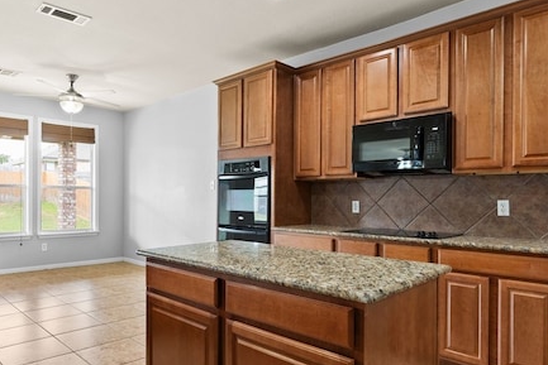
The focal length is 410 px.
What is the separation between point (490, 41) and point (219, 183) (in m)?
2.71

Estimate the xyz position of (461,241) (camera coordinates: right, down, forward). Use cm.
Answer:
(122, 39, 282)

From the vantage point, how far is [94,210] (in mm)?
6638

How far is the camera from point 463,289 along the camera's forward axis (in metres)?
2.77

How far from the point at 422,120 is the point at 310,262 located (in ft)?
6.24

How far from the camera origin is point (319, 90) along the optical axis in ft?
12.9

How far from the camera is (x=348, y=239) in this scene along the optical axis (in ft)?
10.8

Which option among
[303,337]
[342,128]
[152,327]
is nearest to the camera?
[303,337]

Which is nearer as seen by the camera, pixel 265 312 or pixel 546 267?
pixel 265 312

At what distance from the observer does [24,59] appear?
423 cm

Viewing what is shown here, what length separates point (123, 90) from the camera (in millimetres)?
5572

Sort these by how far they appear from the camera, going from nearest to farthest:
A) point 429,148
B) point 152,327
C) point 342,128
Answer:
point 152,327 < point 429,148 < point 342,128

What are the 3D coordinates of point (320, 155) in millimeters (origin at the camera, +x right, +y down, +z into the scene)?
(424, -245, 3893)

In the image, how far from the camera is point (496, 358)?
8.73ft

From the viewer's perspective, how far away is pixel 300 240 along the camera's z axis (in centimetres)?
362

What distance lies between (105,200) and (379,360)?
248 inches

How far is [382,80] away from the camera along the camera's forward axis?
349 cm

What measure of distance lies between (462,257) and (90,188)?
228 inches

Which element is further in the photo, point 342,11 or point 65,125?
point 65,125

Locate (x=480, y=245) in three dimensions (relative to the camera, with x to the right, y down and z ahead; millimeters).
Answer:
(1282, 400, 2697)

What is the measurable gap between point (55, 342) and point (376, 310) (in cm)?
290

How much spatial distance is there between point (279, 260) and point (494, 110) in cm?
202

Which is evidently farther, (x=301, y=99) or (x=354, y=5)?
(x=301, y=99)
